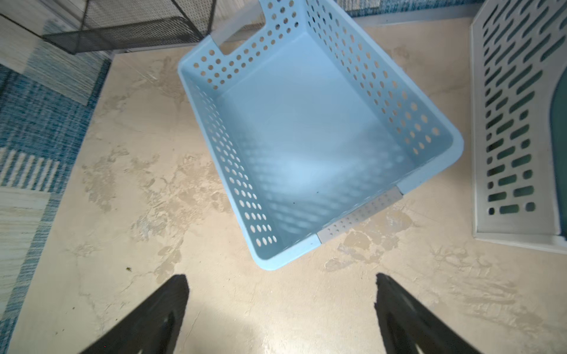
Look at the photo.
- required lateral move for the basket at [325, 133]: right
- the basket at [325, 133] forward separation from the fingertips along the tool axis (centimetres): 23
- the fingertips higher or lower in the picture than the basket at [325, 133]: lower
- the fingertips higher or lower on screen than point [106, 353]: higher
